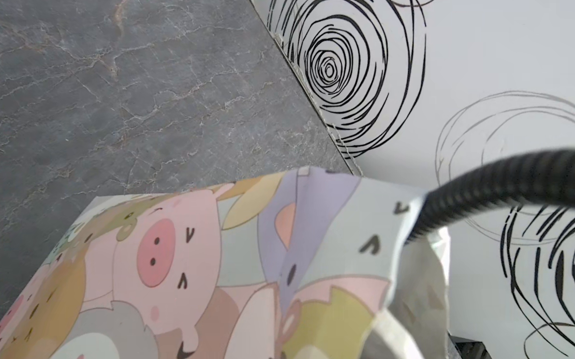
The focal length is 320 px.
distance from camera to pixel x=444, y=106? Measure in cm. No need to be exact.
47 centimeters
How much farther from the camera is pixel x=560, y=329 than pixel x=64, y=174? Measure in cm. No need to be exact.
15 centimeters
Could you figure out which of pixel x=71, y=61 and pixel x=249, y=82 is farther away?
Pixel x=249, y=82
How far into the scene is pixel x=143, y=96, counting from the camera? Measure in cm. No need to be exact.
39 centimeters
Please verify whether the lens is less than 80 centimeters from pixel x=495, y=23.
Yes
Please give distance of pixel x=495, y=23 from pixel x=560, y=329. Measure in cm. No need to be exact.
41 centimeters
